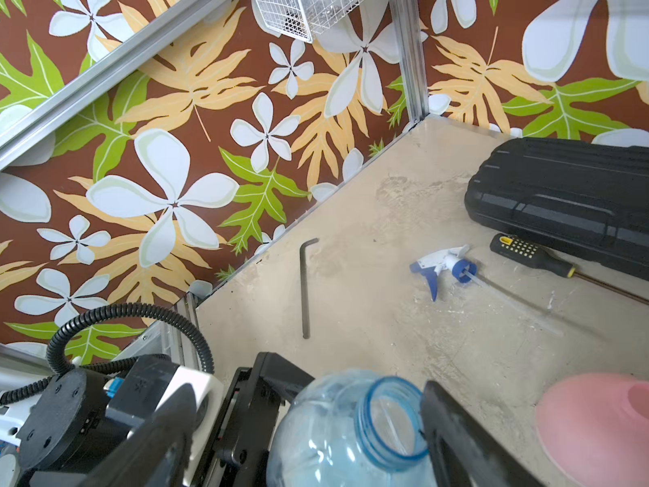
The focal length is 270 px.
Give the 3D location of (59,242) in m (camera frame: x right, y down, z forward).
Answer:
(-0.480, -0.002, 0.459)

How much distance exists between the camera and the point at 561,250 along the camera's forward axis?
1.274 ft

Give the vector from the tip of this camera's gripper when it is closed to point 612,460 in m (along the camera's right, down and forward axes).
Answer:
(0.214, 0.096, 0.118)

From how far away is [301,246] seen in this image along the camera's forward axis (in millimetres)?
595

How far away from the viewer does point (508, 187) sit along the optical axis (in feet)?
1.335

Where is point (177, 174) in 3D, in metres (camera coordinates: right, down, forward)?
(-0.286, -0.125, 0.511)

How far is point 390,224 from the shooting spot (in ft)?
1.775

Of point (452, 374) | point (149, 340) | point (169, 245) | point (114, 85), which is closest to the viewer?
point (452, 374)

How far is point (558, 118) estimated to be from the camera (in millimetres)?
491

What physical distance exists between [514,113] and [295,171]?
446mm

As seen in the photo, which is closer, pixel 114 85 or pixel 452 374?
pixel 452 374

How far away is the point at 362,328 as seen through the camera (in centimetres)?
44.1

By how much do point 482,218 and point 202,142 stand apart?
1.650 feet

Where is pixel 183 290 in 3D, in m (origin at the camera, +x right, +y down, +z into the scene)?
(-0.346, 0.107, 0.643)

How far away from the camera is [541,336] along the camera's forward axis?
0.353 metres

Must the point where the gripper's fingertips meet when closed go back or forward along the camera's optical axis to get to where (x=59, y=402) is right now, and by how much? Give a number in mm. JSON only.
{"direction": "forward", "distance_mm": 86}

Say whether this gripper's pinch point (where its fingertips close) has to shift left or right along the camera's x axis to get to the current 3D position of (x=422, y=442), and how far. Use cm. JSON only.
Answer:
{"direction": "right", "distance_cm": 5.0}

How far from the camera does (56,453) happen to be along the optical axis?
0.526 feet

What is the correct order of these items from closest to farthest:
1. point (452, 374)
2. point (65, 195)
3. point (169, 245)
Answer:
point (452, 374), point (65, 195), point (169, 245)

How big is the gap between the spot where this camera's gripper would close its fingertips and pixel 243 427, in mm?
127

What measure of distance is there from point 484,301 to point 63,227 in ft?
2.283

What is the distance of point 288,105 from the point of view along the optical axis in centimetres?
55.9

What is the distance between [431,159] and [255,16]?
0.419 m

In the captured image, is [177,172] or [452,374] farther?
[177,172]

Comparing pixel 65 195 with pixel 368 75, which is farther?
pixel 368 75

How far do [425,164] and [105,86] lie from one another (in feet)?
1.896

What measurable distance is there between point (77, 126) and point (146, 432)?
521 millimetres
